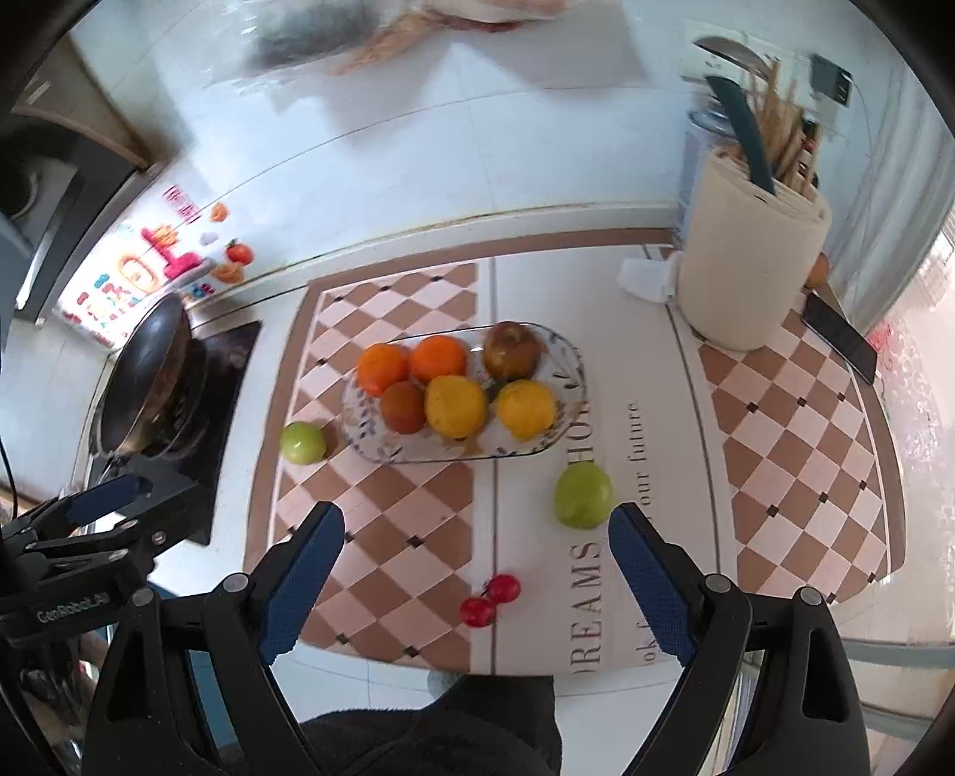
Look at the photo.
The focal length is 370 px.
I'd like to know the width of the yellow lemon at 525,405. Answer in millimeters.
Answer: around 55 millimeters
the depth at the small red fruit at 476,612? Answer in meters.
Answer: around 0.299 meters
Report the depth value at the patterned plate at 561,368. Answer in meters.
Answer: around 0.393 meters
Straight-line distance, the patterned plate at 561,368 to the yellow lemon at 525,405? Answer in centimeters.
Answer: around 8.4 centimeters
